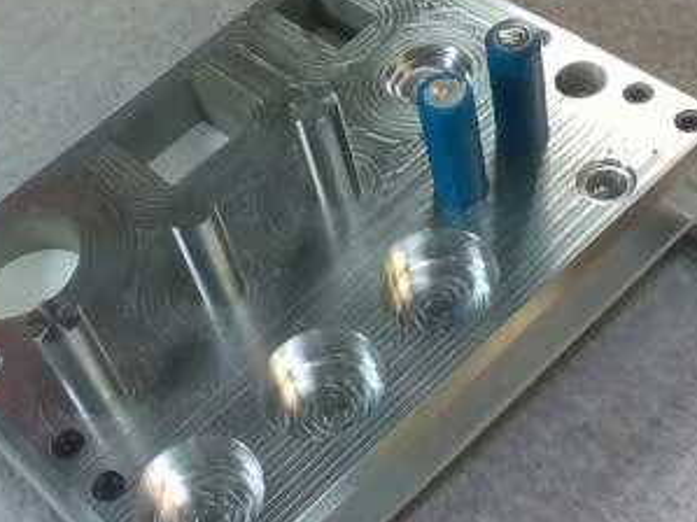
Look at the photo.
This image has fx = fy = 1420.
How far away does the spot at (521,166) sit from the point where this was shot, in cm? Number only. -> 46.8
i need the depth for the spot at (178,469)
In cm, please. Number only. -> 42.3
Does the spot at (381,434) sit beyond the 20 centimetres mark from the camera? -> Yes.
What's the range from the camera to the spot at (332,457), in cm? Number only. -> 41.8
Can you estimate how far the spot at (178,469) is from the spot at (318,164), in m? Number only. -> 0.108
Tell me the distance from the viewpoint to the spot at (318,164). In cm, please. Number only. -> 45.9
